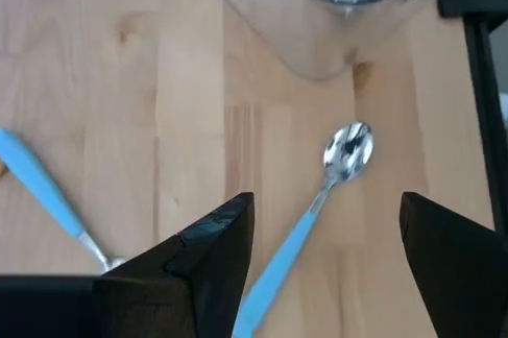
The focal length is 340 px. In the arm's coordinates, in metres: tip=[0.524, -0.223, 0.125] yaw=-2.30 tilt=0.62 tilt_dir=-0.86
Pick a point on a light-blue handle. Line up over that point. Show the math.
Light-blue handle: at (285, 256)
Where the gripper would land: (294, 228)
Gap right in the image ≈ -0.006 m
Gap up in the image ≈ -0.017 m
Image right, in the arm's axes = (cos(yaw), sin(yaw)) = (cos(-2.30), sin(-2.30)) = (-0.666, -0.746)
Image up, in the arm's axes = (-sin(yaw), cos(yaw)) = (0.746, -0.666)
Move = gap right × image right + gap up × image up = -0.006 × (-0.666, -0.746) + (-0.017) × (0.746, -0.666) = (-0.009, 0.016) m
Target = tip + move = (0.524, -0.223) + (-0.009, 0.016) = (0.515, -0.207) m
Distance to move = √((-0.009)² + 0.016²) = 0.018 m
Lined up before moving (within 0.02 m)? 0.018 < 0.02, so yes
